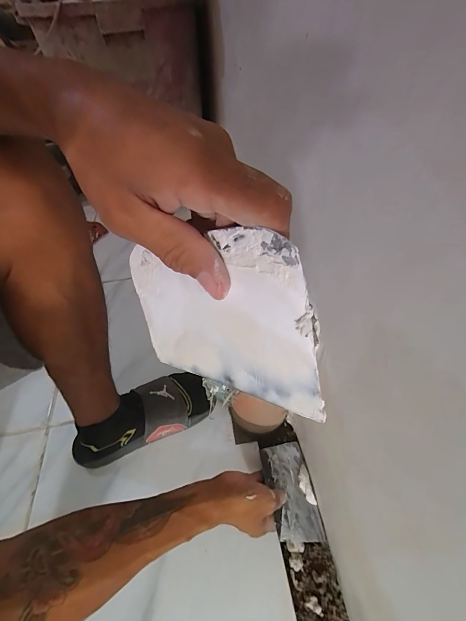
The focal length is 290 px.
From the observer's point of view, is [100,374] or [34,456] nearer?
[100,374]

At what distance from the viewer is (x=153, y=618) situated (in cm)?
39.5

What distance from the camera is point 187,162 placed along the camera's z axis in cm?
11.6

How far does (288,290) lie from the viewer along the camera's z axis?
0.413 feet

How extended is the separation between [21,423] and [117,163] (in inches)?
25.56

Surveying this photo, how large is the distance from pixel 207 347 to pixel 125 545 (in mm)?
245

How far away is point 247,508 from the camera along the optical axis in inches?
14.86

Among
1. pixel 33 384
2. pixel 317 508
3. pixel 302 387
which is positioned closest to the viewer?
pixel 302 387

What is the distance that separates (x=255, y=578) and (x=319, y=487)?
154mm

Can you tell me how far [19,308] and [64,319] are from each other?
4.1 centimetres

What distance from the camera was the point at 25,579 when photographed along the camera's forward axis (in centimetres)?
23.5

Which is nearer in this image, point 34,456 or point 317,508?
point 317,508

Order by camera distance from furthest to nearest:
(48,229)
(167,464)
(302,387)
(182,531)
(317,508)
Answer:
(167,464) > (317,508) > (182,531) > (48,229) > (302,387)

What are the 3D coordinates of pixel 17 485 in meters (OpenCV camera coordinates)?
(-0.378, 0.306, 0.515)

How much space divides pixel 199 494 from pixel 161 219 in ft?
1.16

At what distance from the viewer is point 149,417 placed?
0.52m

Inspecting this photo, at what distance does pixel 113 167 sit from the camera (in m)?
0.12

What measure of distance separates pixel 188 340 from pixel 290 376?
8.0 centimetres

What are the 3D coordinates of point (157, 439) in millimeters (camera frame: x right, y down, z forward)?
(-140, 238, 543)

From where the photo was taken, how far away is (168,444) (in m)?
0.55

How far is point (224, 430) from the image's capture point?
55.3cm

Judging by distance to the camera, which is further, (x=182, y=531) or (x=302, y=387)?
(x=182, y=531)

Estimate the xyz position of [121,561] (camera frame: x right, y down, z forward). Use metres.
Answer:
(-0.106, 0.238, 0.278)
